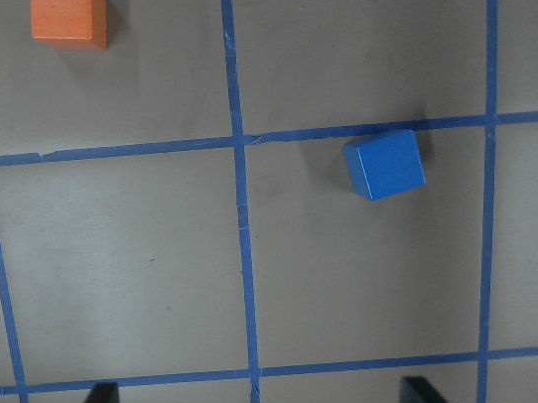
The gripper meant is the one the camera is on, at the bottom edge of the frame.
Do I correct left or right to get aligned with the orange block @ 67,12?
Left

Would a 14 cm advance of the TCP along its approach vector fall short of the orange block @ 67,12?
Yes

